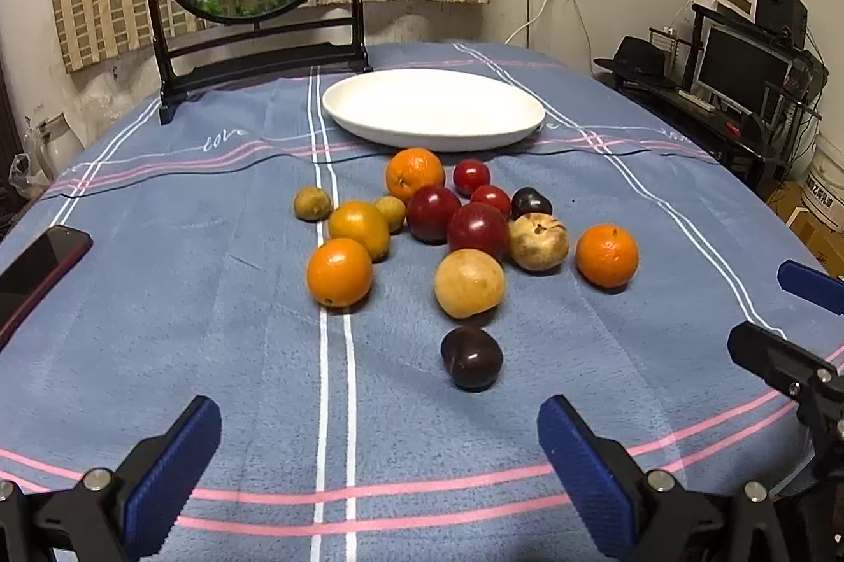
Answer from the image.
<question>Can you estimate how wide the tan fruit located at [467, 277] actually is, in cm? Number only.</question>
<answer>3.8</answer>
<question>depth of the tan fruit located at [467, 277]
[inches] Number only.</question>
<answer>7.8</answer>
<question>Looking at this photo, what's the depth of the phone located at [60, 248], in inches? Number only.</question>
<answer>10.9</answer>
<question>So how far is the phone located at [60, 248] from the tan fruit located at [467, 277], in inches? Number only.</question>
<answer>13.9</answer>
